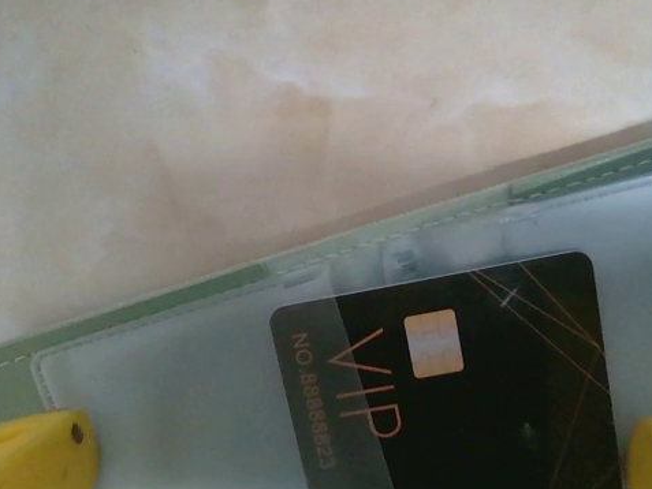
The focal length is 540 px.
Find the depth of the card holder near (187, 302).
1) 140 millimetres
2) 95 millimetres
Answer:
2
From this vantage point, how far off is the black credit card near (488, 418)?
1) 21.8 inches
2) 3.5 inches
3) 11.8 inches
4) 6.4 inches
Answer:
2
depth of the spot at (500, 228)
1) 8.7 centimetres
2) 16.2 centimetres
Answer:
1
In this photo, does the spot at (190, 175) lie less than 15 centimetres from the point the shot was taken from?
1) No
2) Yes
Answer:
2
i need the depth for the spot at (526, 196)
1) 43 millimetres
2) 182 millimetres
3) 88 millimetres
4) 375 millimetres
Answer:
3
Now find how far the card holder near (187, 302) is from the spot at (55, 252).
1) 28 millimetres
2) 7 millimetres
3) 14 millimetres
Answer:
1
